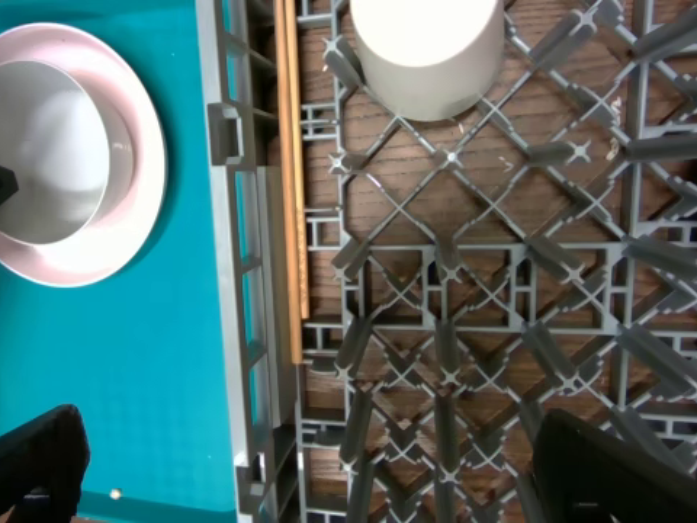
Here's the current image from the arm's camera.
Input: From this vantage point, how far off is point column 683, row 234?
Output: About 0.273 m from the camera.
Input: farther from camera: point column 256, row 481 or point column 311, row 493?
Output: Point column 311, row 493, I'd say.
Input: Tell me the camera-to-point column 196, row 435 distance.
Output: The camera is 0.365 m from point column 196, row 435.
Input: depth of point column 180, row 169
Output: 0.328 m from the camera.
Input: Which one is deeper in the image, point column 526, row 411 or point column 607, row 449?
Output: Point column 526, row 411 is the farther one.
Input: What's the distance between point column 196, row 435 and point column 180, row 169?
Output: About 0.207 m apart.
